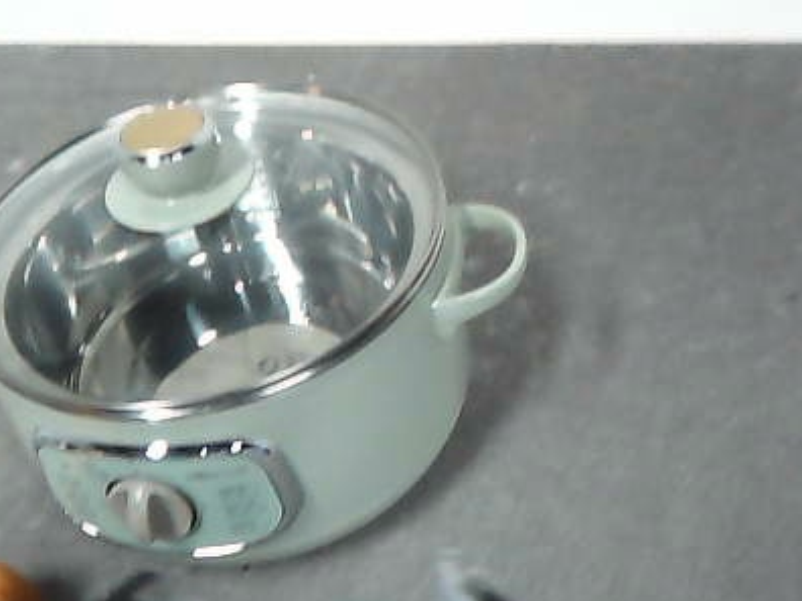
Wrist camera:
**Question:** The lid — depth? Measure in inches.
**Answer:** I'd estimate 21.2 in.

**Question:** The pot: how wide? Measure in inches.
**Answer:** 8.6 in, roughly.

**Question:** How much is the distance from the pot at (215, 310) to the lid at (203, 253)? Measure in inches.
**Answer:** I get 1.6 in.

